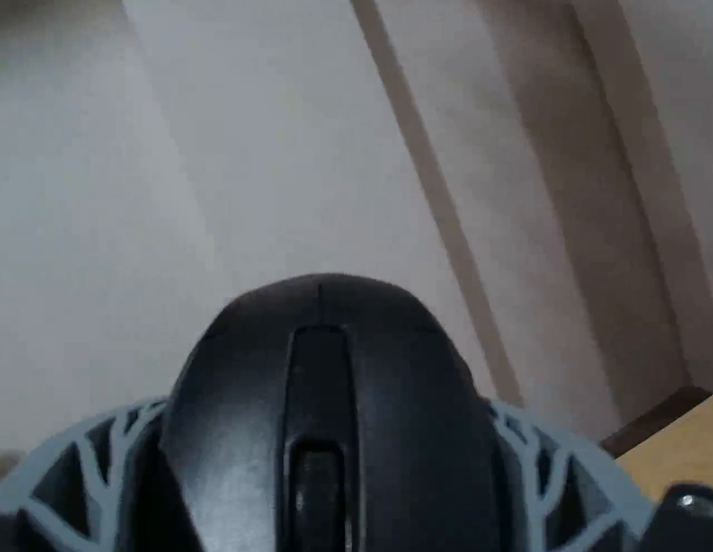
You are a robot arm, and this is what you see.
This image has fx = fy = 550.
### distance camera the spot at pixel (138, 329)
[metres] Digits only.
1.33

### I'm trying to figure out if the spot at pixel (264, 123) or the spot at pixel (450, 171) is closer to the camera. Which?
spot at pixel (264, 123)

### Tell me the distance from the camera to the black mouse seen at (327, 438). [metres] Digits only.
0.08

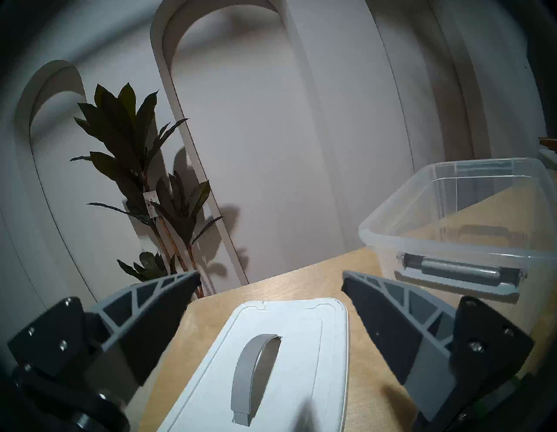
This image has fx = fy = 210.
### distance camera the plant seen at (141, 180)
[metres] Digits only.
0.98

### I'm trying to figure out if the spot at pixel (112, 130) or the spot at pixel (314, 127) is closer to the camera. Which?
spot at pixel (112, 130)

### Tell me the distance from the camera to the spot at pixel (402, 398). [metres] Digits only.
0.18

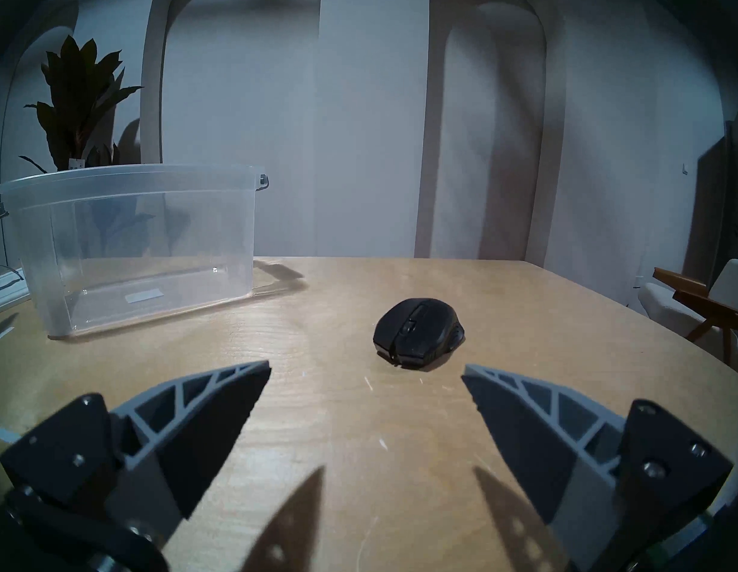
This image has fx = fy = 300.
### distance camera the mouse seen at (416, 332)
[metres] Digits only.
0.25

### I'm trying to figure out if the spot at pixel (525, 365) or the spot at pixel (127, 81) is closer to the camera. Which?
spot at pixel (525, 365)

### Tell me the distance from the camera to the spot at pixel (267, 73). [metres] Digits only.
1.29

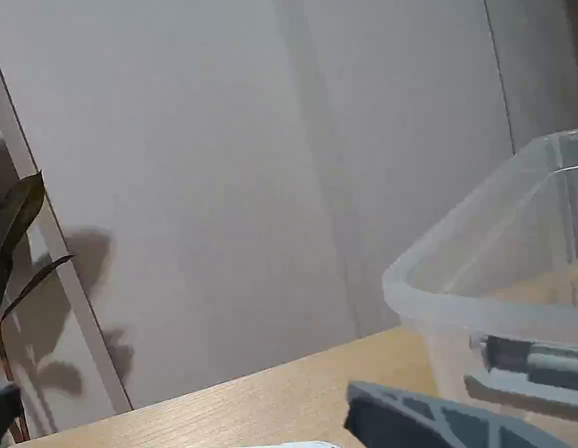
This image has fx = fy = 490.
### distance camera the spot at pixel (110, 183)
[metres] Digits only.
1.35

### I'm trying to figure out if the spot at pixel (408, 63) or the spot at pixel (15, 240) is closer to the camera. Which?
spot at pixel (15, 240)

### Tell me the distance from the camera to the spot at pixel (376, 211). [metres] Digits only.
1.38

